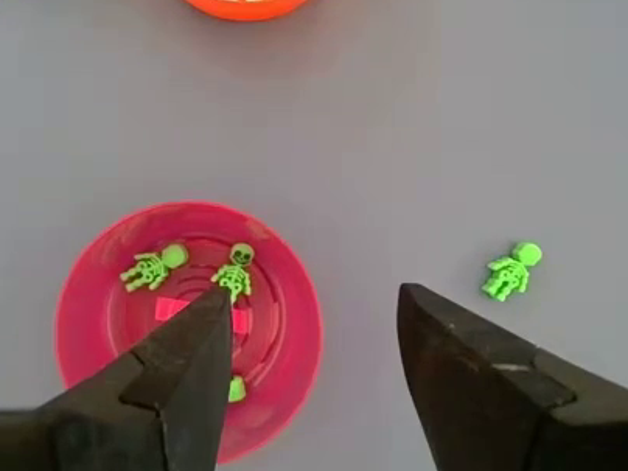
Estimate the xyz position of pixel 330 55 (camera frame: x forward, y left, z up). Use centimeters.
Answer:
(27.0, -0.8, 9.6)

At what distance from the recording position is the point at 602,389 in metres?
0.067

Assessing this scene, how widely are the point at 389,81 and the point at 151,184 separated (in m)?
0.138

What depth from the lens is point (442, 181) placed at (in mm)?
278

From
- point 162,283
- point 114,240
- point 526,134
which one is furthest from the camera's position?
point 526,134

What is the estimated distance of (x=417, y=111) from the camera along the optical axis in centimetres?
27.6

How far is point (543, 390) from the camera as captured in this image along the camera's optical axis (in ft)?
0.216

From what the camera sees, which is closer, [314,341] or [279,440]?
[314,341]

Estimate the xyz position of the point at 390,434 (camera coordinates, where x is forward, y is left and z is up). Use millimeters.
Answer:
(275, -40, -106)

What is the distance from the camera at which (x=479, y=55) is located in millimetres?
281

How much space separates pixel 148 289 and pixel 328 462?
13.2 cm

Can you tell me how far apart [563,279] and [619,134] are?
0.085 metres

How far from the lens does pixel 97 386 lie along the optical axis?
6.3 centimetres

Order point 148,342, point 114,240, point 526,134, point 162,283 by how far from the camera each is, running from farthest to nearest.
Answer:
point 526,134 → point 162,283 → point 114,240 → point 148,342

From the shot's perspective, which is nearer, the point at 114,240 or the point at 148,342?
the point at 148,342

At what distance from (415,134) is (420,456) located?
0.566ft

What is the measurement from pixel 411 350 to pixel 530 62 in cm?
24.0

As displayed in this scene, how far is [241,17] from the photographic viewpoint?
0.250 meters

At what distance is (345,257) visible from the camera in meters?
0.271

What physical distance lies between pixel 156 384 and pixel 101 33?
0.804ft

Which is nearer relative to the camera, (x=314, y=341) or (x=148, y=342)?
(x=148, y=342)

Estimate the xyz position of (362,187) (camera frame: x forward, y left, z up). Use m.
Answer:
(0.272, -0.025, 0.026)

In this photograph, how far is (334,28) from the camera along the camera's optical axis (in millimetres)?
270
